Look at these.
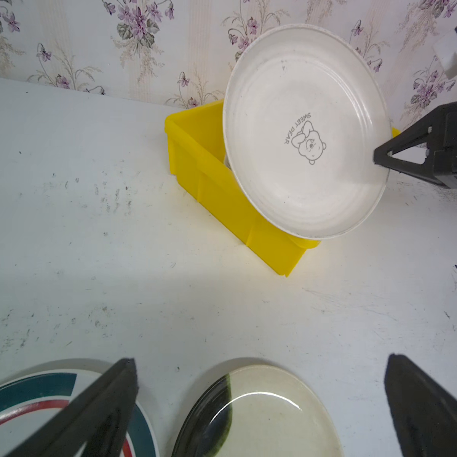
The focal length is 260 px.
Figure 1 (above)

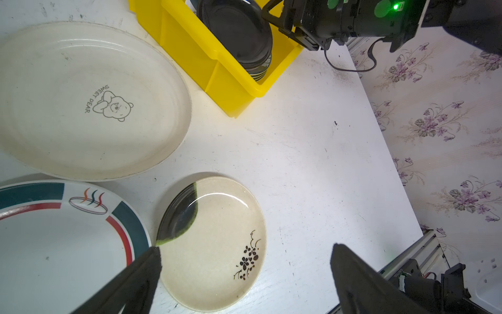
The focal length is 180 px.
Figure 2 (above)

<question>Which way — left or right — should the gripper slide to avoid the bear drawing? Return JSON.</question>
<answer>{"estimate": "right"}</answer>
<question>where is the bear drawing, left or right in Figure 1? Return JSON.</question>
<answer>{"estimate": "right"}</answer>
